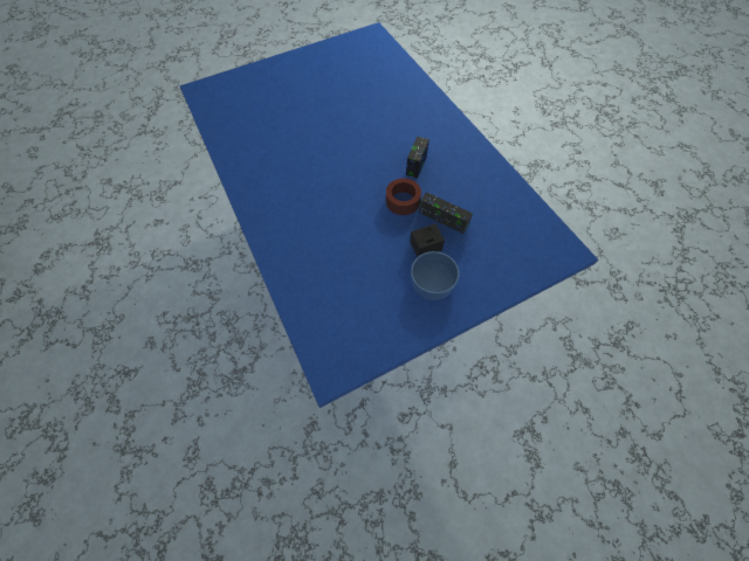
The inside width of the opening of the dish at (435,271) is 12.5 cm.
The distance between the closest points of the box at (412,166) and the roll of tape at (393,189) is 5.3 cm.
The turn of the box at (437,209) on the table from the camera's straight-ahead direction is 56°.
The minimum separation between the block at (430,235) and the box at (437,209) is 4.9 cm.
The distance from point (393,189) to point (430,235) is 21.9 cm.
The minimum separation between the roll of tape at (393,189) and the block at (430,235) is 9.8 cm.
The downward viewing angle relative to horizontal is 62°.
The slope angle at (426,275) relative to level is 0°.
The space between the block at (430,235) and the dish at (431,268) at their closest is 1.6 cm.
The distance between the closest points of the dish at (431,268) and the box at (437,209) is 12.5 cm.
